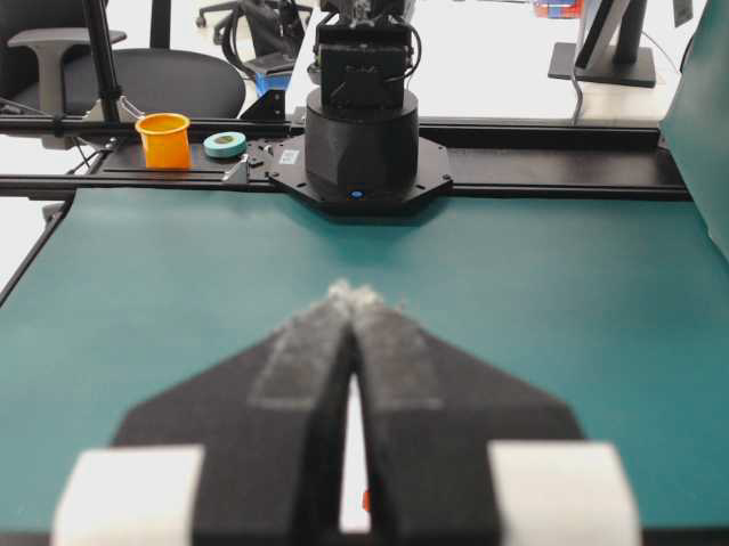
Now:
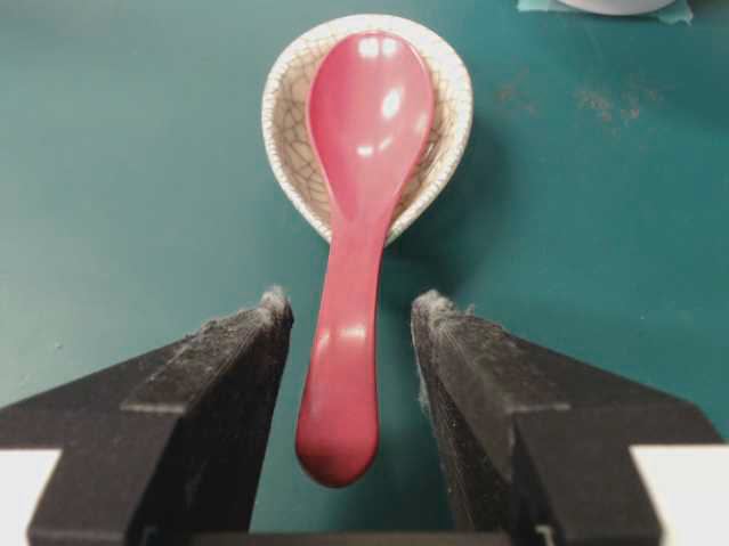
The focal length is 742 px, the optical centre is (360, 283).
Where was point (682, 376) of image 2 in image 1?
out of view
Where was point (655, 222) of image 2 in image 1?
out of view
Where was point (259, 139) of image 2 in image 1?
out of view
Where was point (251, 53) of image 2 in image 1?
out of view
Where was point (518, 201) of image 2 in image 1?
out of view
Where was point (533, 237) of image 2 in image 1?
out of view
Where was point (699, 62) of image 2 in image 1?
out of view
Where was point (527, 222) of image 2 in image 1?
out of view
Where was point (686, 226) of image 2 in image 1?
out of view
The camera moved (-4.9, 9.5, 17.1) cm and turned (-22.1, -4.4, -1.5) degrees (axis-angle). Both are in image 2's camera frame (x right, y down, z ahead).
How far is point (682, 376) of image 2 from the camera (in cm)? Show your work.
Same point in image 1: out of view, so can't triangulate
Depth ≈ 20.3 cm
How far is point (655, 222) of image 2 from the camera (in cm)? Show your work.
Same point in image 1: out of view, so can't triangulate
Depth ≈ 23.2 cm
